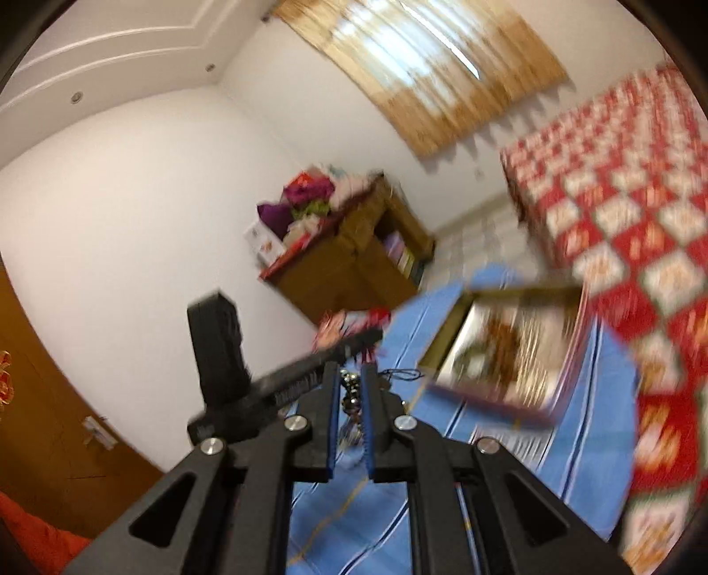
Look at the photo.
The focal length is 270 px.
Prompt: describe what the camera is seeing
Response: A tilted wide-angle view of a room, with a gripper over a table with a blue striped cover and an open box on it, a bed with a red and white patterned cover to the right, and a curtained window behind.

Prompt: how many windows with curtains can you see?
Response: just one

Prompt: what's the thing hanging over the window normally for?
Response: blocking light and giving privacy

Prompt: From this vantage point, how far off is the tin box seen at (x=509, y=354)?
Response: Roughly 10.1 inches

